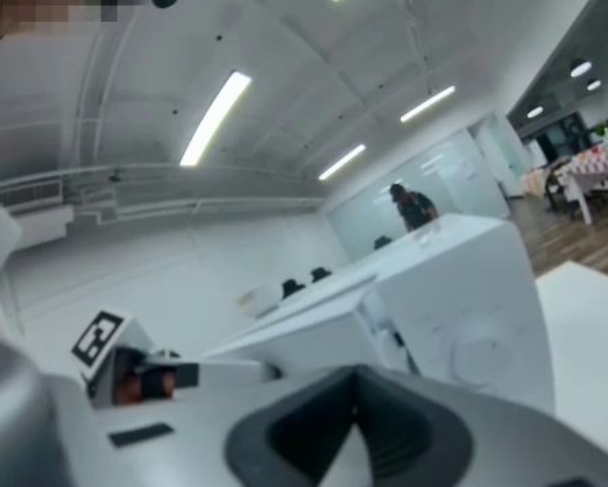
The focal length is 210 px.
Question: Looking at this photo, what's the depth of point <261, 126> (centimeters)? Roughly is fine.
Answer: 366

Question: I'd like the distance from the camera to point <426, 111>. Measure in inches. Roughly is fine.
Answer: 157

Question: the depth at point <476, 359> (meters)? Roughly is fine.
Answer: 0.08

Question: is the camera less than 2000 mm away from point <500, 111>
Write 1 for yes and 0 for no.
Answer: 0

